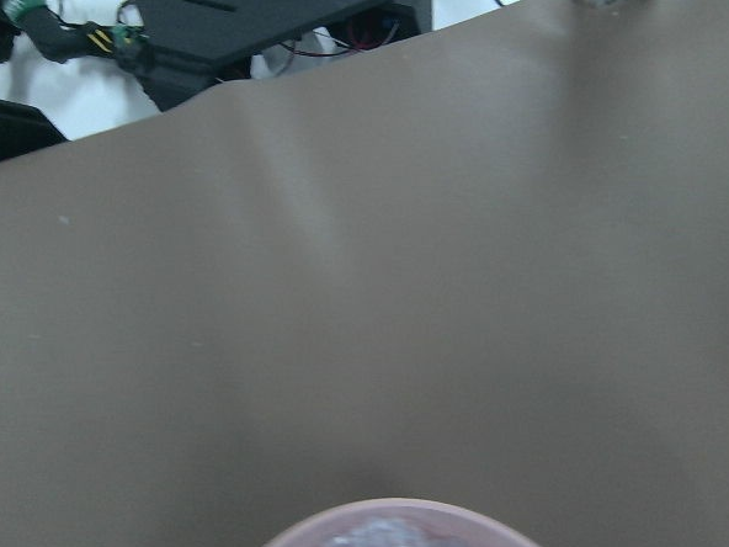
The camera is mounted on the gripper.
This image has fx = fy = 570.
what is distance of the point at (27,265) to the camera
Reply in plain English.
The point at (27,265) appears at a camera distance of 447 millimeters.

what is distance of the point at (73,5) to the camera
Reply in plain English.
The point at (73,5) appears at a camera distance of 704 millimeters.

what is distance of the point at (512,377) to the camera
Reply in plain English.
The point at (512,377) appears at a camera distance of 374 millimeters.

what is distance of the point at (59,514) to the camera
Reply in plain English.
The point at (59,514) appears at a camera distance of 370 millimeters.

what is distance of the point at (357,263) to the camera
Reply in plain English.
The point at (357,263) appears at a camera distance of 419 millimeters.

